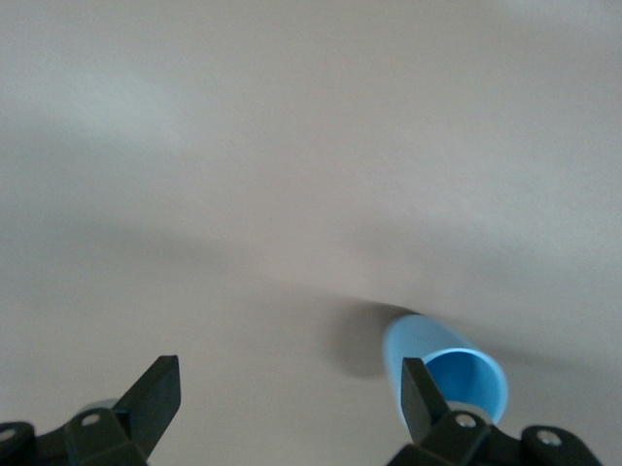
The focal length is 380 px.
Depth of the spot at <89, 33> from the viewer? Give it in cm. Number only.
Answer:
31.3
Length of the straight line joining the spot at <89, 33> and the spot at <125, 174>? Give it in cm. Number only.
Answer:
11.9
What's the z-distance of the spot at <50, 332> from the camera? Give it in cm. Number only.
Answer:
34.9
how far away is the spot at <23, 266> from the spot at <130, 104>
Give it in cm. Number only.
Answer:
17.7
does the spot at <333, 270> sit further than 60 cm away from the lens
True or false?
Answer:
false
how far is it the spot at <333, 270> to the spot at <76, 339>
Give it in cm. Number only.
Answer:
25.1
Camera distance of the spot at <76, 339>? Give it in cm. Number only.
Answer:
35.1
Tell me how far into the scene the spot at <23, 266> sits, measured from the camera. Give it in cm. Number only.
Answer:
33.9
